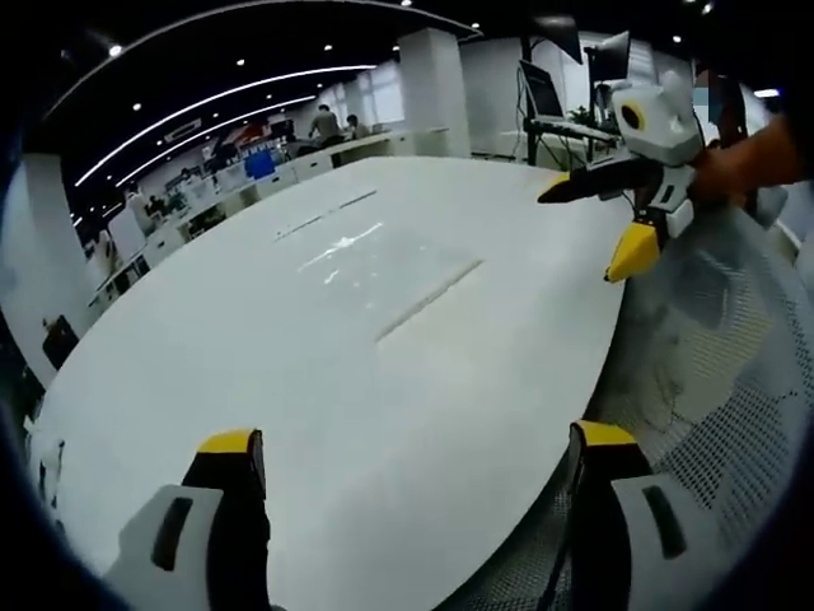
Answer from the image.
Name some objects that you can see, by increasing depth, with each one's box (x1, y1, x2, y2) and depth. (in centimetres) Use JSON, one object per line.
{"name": "white desk", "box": [32, 158, 631, 611], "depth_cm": 23.5}
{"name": "white desk", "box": [291, 129, 449, 182], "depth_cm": 337.5}
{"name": "black computer monitor", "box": [270, 120, 294, 139], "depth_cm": 376.6}

